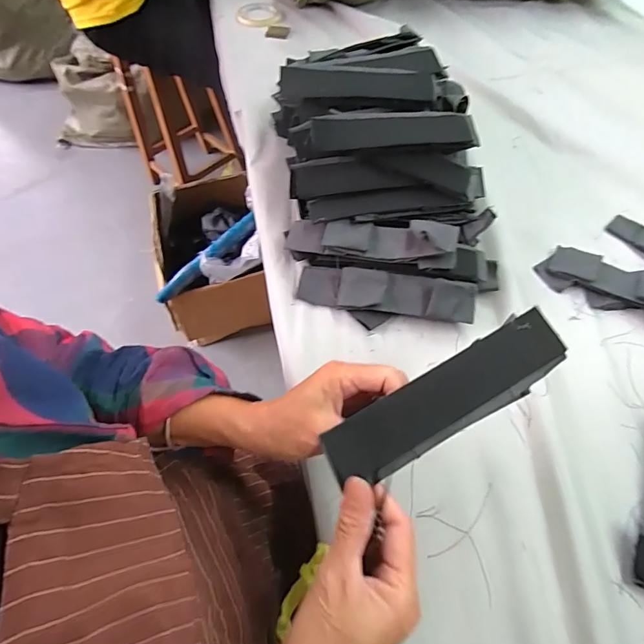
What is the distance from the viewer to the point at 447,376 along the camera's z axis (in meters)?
0.298

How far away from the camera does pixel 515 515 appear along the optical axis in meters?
0.377

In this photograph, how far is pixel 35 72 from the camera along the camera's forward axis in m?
1.980

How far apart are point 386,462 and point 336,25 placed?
2.843ft

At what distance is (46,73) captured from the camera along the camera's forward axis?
6.523ft

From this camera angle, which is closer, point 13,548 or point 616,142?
point 13,548

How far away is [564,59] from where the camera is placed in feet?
2.353

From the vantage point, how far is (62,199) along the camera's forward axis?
160.3 cm

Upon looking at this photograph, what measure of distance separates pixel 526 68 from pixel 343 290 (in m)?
0.619

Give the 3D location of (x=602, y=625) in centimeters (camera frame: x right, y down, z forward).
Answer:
(21.7, 23.0, 34.3)

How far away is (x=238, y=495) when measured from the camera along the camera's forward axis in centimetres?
45.0

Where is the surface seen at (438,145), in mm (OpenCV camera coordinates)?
(134, -203, 444)

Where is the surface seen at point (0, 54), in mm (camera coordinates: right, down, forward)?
(-1421, -1194, 1813)

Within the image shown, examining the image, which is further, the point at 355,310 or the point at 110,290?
the point at 110,290

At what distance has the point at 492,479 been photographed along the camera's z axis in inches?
15.35

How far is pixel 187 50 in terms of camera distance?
976 mm

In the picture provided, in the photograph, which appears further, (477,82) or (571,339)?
(477,82)

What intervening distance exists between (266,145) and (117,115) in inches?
50.75

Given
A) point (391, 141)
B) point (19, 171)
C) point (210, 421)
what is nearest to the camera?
point (210, 421)

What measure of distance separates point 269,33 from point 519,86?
50.5 cm

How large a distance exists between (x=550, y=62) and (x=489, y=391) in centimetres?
76.2

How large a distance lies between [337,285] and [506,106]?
46.2cm

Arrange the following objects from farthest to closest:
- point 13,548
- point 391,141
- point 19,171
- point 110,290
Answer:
point 19,171, point 110,290, point 391,141, point 13,548
